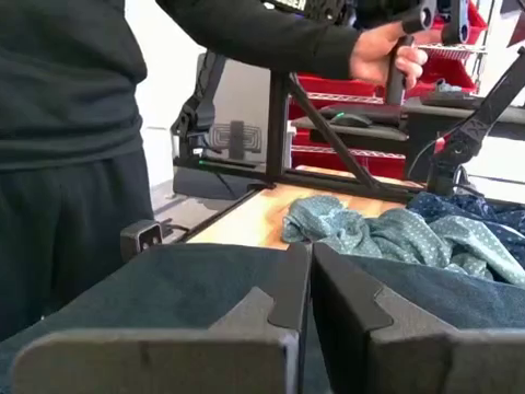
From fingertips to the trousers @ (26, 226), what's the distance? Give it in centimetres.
~34.9 centimetres
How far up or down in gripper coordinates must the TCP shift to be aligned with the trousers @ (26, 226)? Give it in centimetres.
down: 9.2 centimetres
